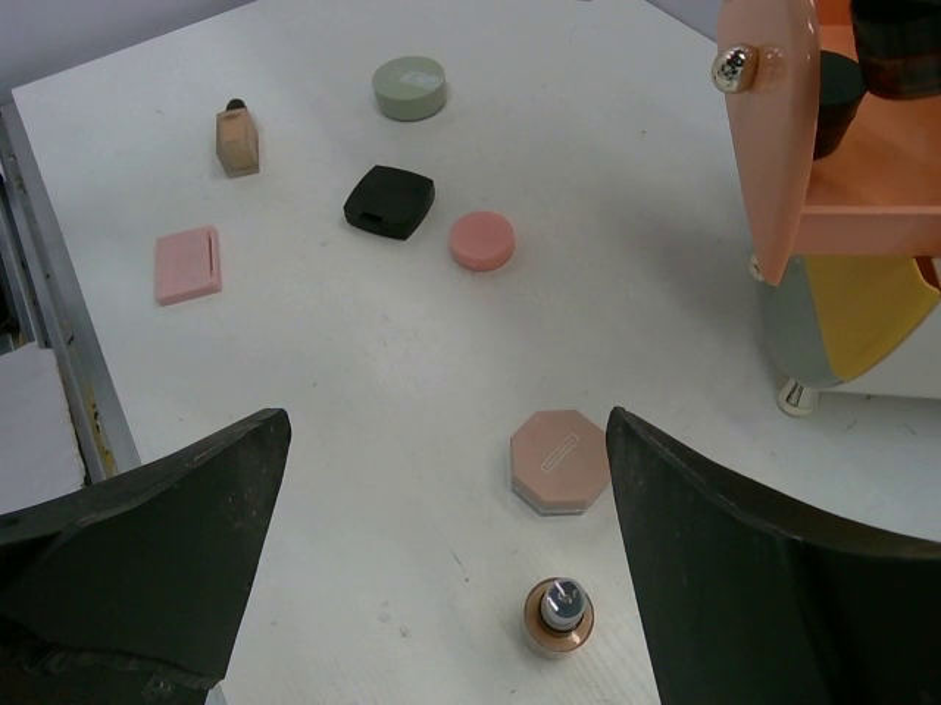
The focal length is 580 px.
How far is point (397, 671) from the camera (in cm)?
33.5
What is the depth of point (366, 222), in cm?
50.8
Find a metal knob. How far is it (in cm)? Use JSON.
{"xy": [737, 65], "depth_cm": 27.6}
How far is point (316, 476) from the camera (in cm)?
40.2
